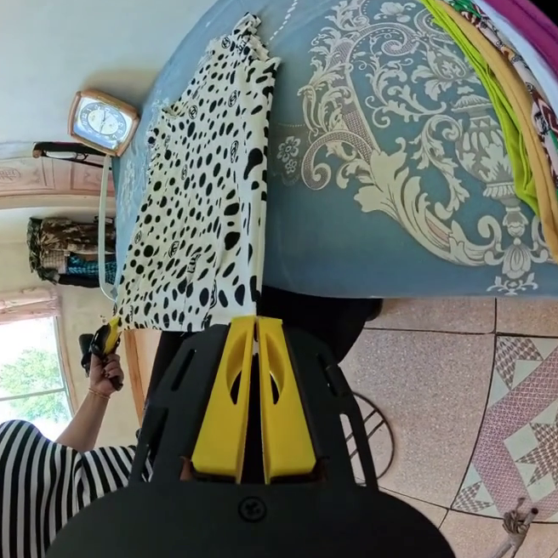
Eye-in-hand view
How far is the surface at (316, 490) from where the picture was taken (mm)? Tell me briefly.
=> Close to 41 mm.
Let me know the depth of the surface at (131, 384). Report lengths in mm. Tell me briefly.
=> 2832 mm from the camera.
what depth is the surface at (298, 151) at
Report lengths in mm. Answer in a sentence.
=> I'd estimate 297 mm.
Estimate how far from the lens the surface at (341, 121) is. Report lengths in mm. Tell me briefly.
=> Roughly 252 mm from the viewpoint.
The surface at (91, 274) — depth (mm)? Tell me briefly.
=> Somewhere near 2257 mm.
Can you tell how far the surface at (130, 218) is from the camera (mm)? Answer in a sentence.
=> The surface at (130, 218) sits about 909 mm away.
